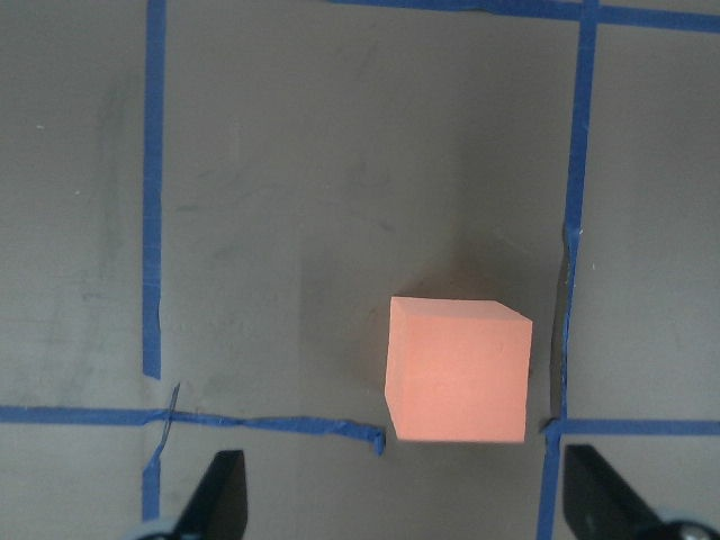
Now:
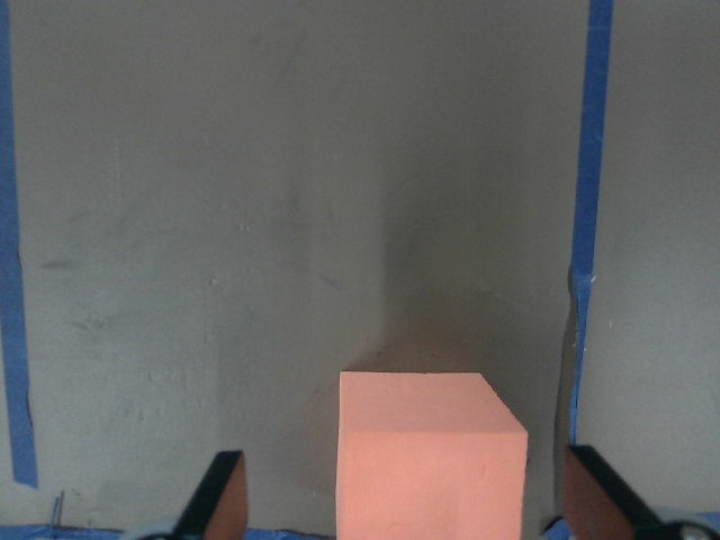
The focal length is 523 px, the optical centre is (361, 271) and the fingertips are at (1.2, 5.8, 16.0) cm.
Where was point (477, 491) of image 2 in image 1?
[497, 361]
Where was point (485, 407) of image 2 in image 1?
[502, 312]
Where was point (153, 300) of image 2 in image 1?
[256, 238]
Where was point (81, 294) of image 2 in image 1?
[204, 231]
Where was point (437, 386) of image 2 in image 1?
[465, 304]
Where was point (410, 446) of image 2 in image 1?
[451, 327]
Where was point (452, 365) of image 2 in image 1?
[475, 294]
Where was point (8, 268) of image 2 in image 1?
[151, 209]
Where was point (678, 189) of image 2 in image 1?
[644, 167]
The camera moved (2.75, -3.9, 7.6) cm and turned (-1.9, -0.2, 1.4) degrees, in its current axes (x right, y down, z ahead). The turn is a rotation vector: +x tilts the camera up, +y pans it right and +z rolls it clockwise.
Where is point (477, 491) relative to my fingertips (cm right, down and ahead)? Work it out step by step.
In image 1: (497, 361)
Lens distortion: small
Without the rotation = (497, 361) rotated by (1.9, 0.2, -1.4) degrees = (500, 340)
Parallax in y = 340 − 491 = -151 px
Pixels from centre = 340 − 271 = 69 px
Depth = (focal length × move down − pixels from centre × move ahead) / parallax = (523 × (-3.9) − 69 × 7.6) / (-151) = (-2039.7 − 524.4) / (-151) = -2564.1 / (-151) = 17.0 cm
Right of the camera = (x − centre x) × depth / focal length = (477 − 361) × 17.0 / 523 = 3.8 cm
Down from the camera = (y − centre y) × depth / focal length = (491 − 271) × 17.0 / 523 = 7.2 cm
From the fingertips = (right, down, depth) − fingertips = (3.8, 7.2, 17.0) − (1.2, 5.8, 16.0) = (2.6, 1.4, 1.0) cm
Would the fingertips close on that exact spot? maybe
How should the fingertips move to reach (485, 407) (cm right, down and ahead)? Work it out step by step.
In image 1: (502, 312)
Lens distortion: small
Without the rotation = (502, 312) rotated by (1.9, 0.2, -1.4) degrees = (504, 291)
Parallax in y = 291 − 407 = -116 px
Pixels from centre = 291 − 271 = 20 px
Depth = (focal length × move down − pixels from centre × move ahead) / parallax = (523 × (-3.9) − 20 × 7.6) / (-116) = (-2039.7 − 152) / (-116) = -2191.7 / (-116) = 18.9 cm
Right of the camera = (x − centre x) × depth / focal length = (485 − 361) × 18.9 / 523 = 4.5 cm
Down from the camera = (y − centre y) × depth / focal length = (407 − 271) × 18.9 / 523 = 4.9 cm
From the fingertips = (right, down, depth) − fingertips = (4.5, 4.9, 18.9) − (1.2, 5.8, 16.0) = (3.3, -0.9, 2.9) cm
Would the fingertips close on that exact spot? no
